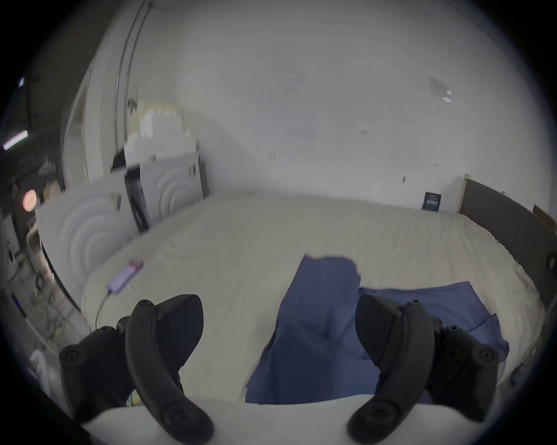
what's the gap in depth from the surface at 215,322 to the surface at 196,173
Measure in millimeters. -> 867 mm
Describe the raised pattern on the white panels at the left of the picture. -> Concentric curved ridges
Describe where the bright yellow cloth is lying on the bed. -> The cloth lying on the bed is dark blue, not bright yellow, and it is spread out near the front, between and behind the gripper fingers.
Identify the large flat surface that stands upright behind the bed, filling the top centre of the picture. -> It is a plain white wall.
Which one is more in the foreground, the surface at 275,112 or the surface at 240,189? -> the surface at 275,112
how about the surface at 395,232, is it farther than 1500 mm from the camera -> nope
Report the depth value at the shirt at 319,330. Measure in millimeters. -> 262 mm
